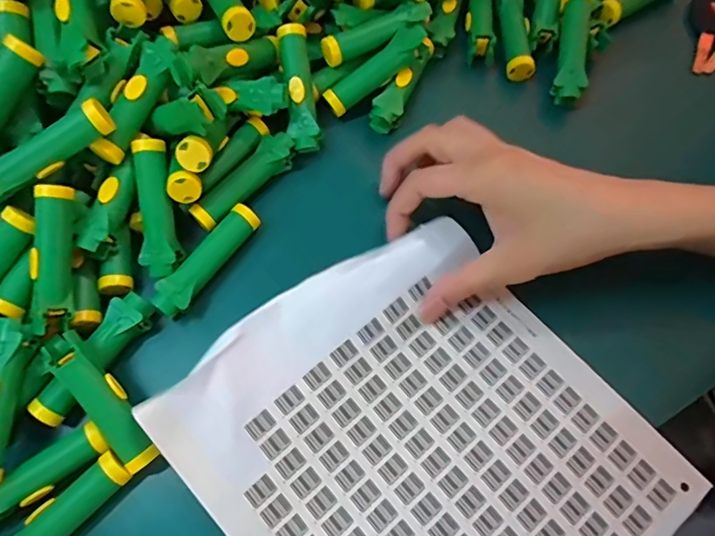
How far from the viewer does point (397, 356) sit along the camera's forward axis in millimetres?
292

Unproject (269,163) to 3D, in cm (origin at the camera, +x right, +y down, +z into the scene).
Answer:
(-5.7, -6.8, 32.2)

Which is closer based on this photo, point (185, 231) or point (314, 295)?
point (314, 295)

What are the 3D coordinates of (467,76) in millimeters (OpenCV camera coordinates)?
(87, -150, 391)

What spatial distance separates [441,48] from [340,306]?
224 mm

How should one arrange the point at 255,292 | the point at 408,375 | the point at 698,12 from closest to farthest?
the point at 408,375 → the point at 255,292 → the point at 698,12

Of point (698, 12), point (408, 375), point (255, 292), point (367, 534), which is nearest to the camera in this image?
point (367, 534)

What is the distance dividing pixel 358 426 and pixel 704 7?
41.9cm

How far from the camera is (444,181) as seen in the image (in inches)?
11.15

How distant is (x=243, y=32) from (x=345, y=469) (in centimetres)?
26.9

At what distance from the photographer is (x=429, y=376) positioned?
11.45 inches

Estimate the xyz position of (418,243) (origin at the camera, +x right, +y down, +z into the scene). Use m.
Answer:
(0.037, -0.015, 0.305)

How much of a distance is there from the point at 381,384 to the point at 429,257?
8.2 cm

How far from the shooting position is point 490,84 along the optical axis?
390 millimetres

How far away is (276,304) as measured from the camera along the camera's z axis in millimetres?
278

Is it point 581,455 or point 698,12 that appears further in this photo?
point 698,12

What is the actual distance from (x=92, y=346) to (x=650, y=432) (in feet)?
1.034

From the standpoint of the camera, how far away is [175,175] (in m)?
0.285

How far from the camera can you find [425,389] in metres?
0.288

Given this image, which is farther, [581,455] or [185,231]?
[185,231]

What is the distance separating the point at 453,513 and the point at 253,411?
0.120 m

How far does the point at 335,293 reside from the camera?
0.947ft

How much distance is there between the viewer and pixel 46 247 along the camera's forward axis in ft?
0.872
